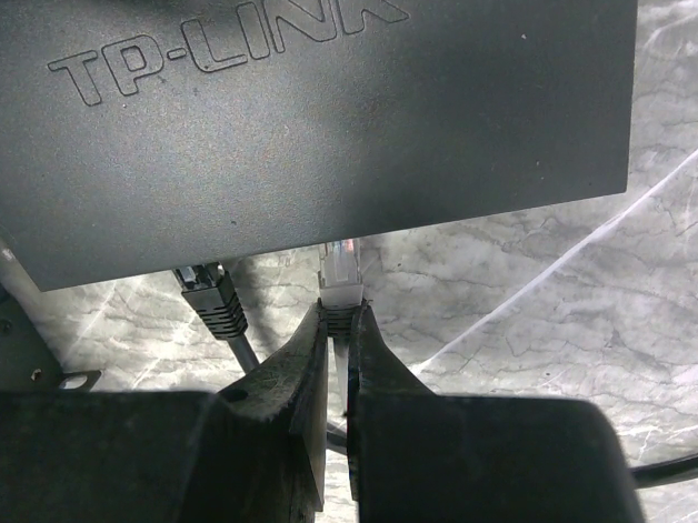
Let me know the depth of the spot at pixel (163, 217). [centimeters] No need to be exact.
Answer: 12 cm
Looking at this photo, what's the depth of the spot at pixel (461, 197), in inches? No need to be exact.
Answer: 4 in
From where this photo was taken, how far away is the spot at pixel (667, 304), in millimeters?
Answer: 135 mm
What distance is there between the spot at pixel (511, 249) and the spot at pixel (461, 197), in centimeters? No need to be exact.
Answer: 4 cm
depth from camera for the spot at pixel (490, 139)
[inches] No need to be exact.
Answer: 4 in
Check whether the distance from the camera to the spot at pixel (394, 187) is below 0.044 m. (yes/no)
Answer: no
